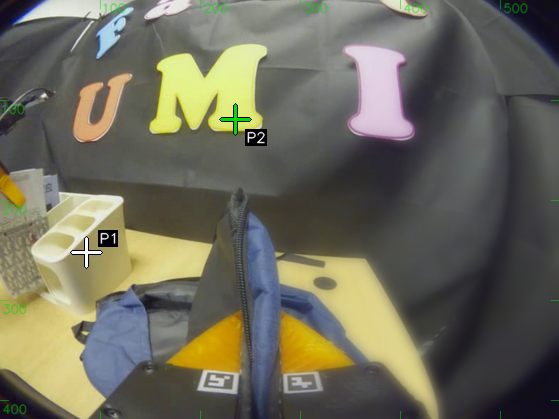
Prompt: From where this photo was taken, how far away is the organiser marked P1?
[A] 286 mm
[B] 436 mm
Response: A

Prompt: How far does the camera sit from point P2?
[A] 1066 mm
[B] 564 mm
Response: B

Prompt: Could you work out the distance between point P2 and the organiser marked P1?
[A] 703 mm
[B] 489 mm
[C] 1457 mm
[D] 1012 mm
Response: B

